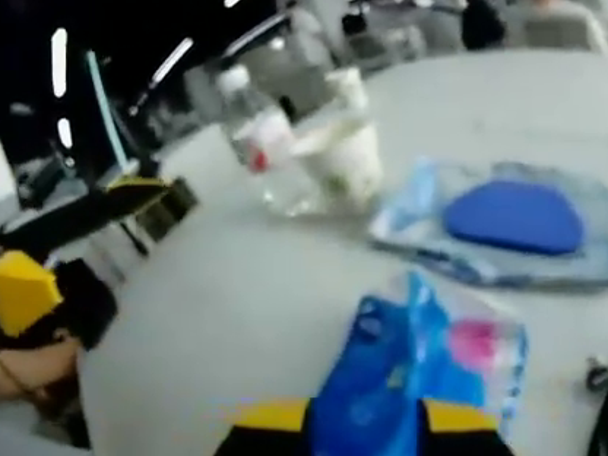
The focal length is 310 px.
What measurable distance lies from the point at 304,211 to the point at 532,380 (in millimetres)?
284

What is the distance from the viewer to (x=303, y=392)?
175mm

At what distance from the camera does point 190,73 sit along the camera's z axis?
4.375m

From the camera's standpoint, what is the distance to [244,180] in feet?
1.846

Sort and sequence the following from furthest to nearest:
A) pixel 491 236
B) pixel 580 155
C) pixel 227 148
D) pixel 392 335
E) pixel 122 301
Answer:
1. pixel 227 148
2. pixel 122 301
3. pixel 580 155
4. pixel 491 236
5. pixel 392 335

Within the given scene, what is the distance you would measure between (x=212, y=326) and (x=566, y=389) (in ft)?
0.905

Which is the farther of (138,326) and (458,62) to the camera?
(458,62)

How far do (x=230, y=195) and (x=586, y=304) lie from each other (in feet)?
1.703

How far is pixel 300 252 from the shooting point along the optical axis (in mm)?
294

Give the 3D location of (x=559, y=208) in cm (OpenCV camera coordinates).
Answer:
(17.7, -2.0, 16.5)

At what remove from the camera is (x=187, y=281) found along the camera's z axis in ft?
1.201

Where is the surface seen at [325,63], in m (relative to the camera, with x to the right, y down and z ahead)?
(0.160, -1.815, 3.083)

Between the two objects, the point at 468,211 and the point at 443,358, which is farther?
the point at 468,211

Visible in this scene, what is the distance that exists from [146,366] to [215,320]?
10.3 centimetres

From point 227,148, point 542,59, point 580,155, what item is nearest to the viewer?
point 580,155

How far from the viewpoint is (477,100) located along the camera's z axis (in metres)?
0.411

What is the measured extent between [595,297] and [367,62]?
2953mm

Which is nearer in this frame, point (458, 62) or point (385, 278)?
point (385, 278)

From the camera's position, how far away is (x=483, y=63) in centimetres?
59.0

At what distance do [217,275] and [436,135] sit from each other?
0.318m

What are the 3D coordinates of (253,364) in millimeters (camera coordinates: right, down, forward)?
(-40, 99, 212)

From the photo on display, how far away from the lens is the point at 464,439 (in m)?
0.064

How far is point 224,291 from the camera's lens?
305 mm
